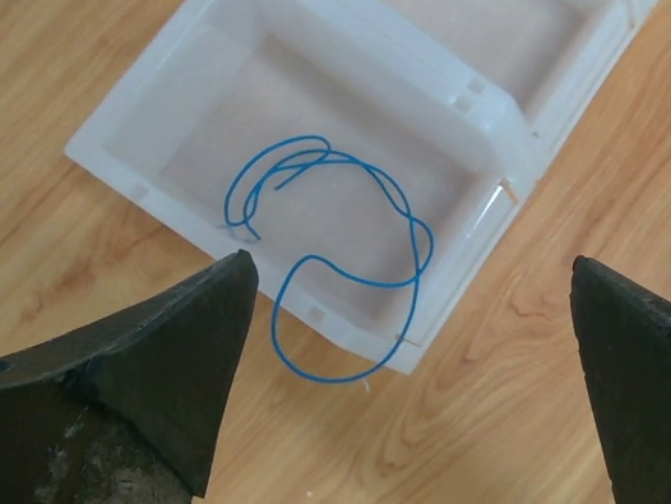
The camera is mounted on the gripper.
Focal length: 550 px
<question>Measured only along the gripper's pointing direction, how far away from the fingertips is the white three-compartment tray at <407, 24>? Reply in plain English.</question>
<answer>Only counting the approach direction, the white three-compartment tray at <407, 24> is forward of the fingertip plane by 5.3 inches.</answer>
